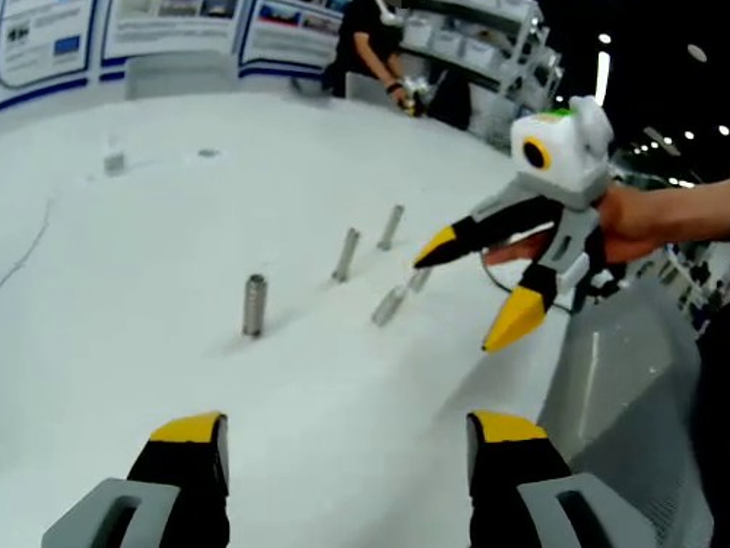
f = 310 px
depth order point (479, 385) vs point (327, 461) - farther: Point (479, 385).
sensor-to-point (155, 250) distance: 259 millimeters.
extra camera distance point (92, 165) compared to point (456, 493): 156 millimeters.
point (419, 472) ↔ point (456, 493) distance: 34 millimeters.
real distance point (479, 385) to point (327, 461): 157 millimeters.
